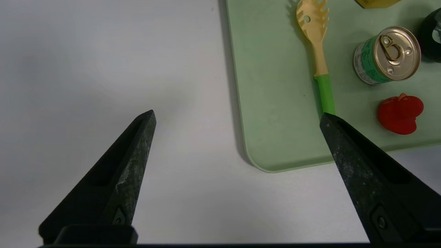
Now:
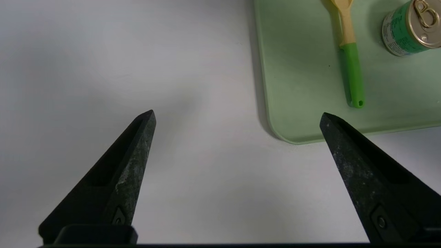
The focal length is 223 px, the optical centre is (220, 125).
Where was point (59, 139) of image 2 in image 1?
[42, 174]
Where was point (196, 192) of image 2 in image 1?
[177, 221]
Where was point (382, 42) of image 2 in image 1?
[354, 71]
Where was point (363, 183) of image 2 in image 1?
on the gripper
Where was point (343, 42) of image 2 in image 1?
[316, 74]
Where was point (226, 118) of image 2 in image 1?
[205, 149]
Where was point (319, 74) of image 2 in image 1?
[295, 104]
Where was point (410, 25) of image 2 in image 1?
[376, 58]
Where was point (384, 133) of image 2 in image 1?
hidden
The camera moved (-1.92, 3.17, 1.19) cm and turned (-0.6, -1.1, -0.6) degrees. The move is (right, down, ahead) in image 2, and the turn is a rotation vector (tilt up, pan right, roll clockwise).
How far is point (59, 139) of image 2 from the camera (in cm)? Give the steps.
In image 1: (42, 174)
Lens distortion: small
Without the rotation = (42, 174) rotated by (0.6, 1.1, 0.6) degrees = (49, 169)
Parallax in y = 169 − 139 = 30 px
Pixels from centre = 169 − 125 = 44 px
Depth = (focal length × move down − pixels from centre × move ahead) ÷ parallax = (223 × 3.17 − 44 × 1.19) ÷ 30 = (706.91 − 52.36) ÷ 30 = 654.55 ÷ 30 = 21.8 cm
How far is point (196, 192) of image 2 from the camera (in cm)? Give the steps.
In image 1: (177, 221)
Lens distortion: small
Without the rotation = (177, 221) rotated by (0.6, 1.1, 0.6) degrees = (181, 217)
Parallax in y = 217 − 192 = 25 px
Pixels from centre = 217 − 125 = 92 px
Depth = (focal length × move down − pixels from centre × move ahead) ÷ parallax = (223 × 3.17 − 92 × 1.19) ÷ 25 = (706.91 − 109.48) ÷ 25 = 597.43 ÷ 25 = 23.9 cm
